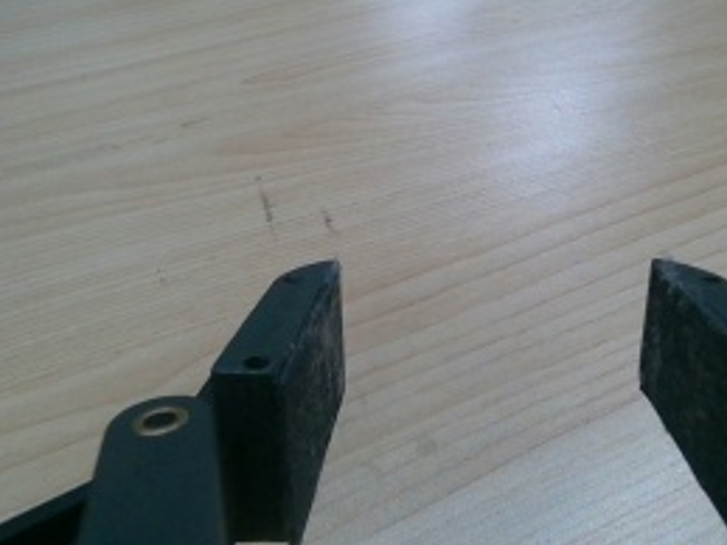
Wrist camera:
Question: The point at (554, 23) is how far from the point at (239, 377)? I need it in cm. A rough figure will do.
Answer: About 32 cm

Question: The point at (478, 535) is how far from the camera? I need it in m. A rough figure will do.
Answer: About 0.15 m

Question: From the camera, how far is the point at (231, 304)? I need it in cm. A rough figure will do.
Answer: About 21 cm

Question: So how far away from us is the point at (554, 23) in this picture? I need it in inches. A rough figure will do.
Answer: About 13 in

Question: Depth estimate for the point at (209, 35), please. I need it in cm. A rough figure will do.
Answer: About 35 cm

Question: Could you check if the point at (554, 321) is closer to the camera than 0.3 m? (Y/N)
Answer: Y

